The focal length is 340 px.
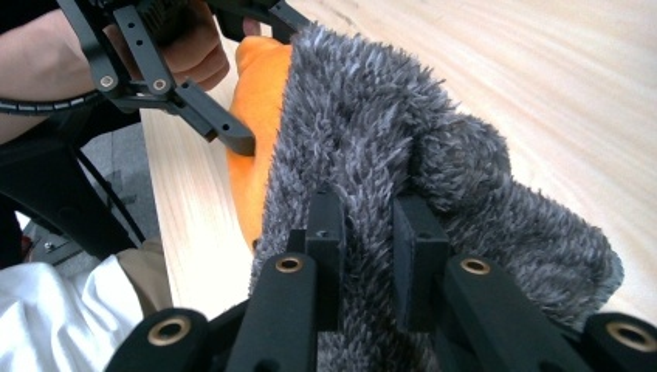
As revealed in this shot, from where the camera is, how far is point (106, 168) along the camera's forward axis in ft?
5.00

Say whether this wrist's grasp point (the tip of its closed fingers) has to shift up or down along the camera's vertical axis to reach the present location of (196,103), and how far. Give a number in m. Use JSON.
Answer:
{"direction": "up", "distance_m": 0.042}

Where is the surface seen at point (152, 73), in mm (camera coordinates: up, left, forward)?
(50, 79, 150)

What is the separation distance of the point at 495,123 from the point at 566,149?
0.162ft

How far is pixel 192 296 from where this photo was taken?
0.23 m

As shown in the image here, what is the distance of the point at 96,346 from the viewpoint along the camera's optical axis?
0.934 ft

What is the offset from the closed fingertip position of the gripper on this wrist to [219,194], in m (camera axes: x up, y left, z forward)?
(-0.001, 0.099, 0.166)

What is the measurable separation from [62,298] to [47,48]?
220 mm

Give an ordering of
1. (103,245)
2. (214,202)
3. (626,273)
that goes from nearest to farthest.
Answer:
1. (626,273)
2. (214,202)
3. (103,245)

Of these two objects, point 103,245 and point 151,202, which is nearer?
point 103,245

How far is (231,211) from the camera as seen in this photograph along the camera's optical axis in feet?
0.87

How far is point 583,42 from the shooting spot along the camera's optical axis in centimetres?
27.9

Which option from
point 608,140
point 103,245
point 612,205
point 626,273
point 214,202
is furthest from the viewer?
point 103,245

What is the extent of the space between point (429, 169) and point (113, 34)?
170mm

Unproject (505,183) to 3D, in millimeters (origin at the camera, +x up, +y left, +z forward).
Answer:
(1, -50, 94)

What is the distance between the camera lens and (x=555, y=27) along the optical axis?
29.9 centimetres

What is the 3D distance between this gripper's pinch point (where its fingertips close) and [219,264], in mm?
160

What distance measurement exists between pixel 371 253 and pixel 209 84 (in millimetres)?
207

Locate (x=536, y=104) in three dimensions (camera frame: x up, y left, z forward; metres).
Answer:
(0.061, -0.157, 0.252)

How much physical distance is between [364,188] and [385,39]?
31.8cm

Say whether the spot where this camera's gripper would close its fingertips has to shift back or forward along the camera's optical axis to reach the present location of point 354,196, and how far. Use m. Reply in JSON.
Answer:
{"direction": "back", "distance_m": 0.031}

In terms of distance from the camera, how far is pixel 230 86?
373 mm

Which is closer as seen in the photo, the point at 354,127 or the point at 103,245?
the point at 354,127

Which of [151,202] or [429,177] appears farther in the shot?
[151,202]

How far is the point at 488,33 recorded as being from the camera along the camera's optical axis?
0.32m

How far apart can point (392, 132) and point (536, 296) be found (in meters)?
0.07

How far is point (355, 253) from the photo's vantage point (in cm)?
8.4
